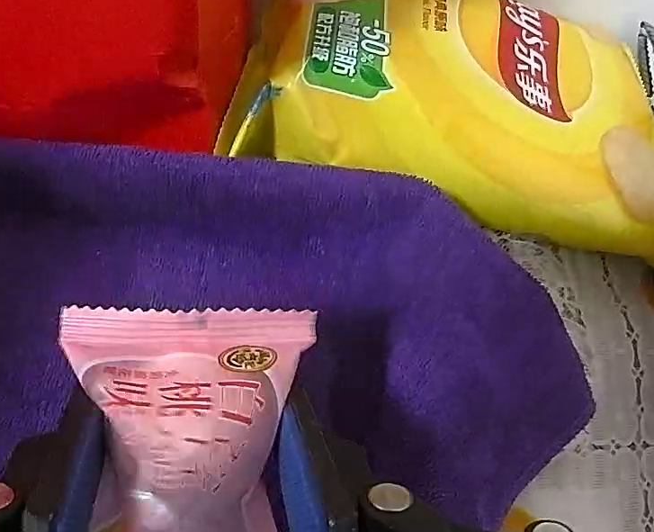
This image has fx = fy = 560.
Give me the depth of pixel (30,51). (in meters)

0.123 m

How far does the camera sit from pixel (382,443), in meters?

0.135 m

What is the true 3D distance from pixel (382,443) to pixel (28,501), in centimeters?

8.9 cm

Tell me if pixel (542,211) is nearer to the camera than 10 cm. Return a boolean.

false

